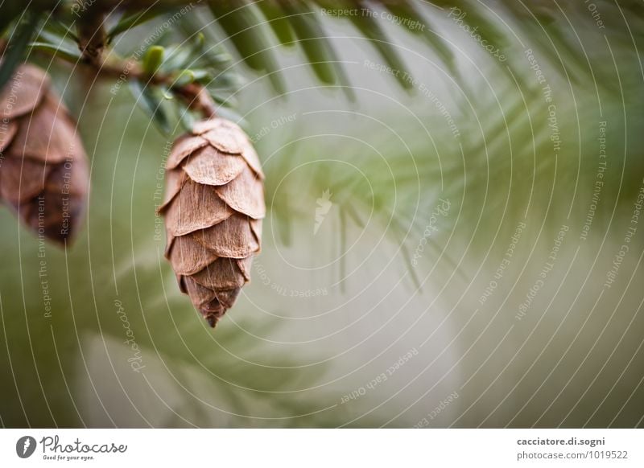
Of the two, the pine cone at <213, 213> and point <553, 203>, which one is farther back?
point <553, 203>

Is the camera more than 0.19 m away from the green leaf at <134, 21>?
no

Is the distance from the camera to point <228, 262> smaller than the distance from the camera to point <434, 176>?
yes

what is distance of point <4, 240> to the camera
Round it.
around 0.12 m

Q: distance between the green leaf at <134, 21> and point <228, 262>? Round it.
around 0.03 m

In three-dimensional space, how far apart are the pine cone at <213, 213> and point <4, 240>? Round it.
around 0.04 m

